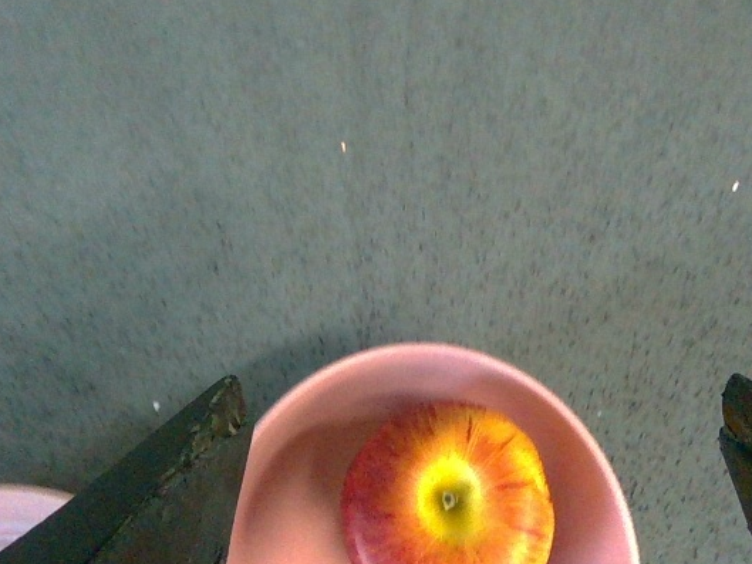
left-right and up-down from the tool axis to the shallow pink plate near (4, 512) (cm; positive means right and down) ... [-15.3, 10.2]
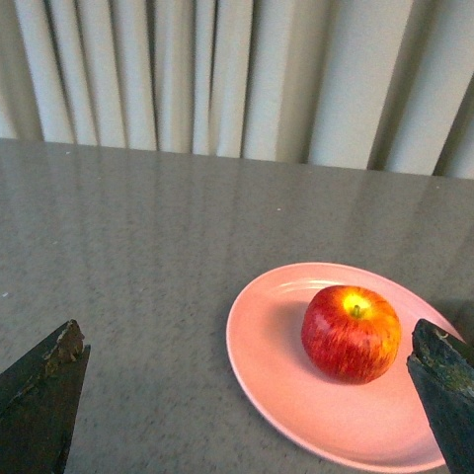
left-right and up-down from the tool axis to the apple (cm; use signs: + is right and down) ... [9.3, 11.8]
